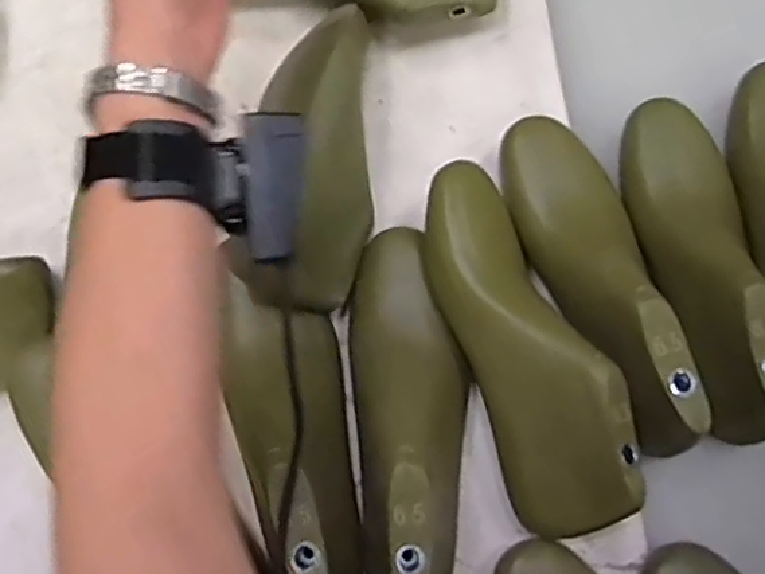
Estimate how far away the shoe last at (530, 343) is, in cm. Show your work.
Endpoints: (461, 160), (600, 528)
Actual size ≈ 24.7 cm
Size in the image = √((600 - 461)² + (528 - 160)²) = 393 px
Focal length ≈ 790 px
Depth = focal length × actual size / size in the image = 790 × 24.7 / 393 = 49.7 cm
